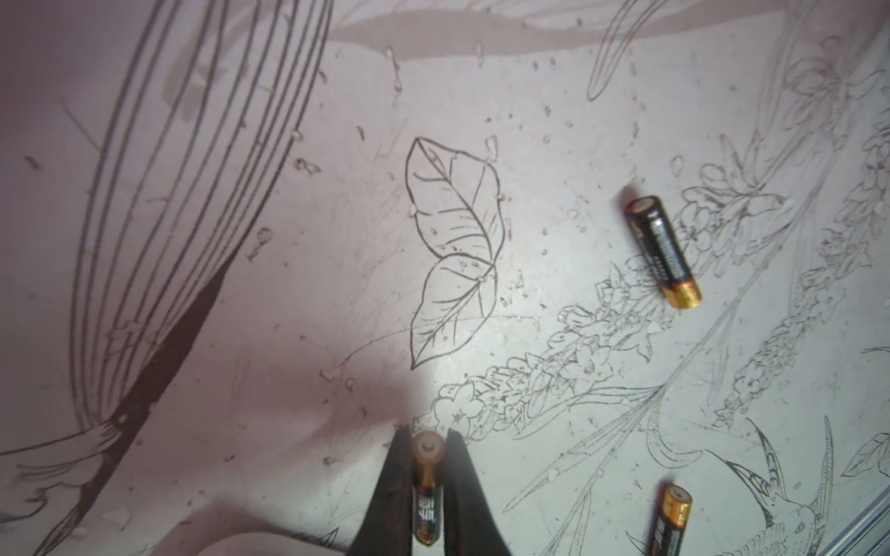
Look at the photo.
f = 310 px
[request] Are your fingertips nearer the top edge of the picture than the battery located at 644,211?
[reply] No.
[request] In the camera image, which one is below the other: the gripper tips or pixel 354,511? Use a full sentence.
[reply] Pixel 354,511 appears below the gripper tips in the camera image.
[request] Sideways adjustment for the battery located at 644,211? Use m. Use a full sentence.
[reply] With respect to the gripper tips, the lateral displacement of the battery located at 644,211 is 0.073 m to the right.
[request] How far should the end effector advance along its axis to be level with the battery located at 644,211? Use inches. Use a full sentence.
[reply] Only counting the approach direction, the battery located at 644,211 is forward of the fingertip plane by 1.5 in.
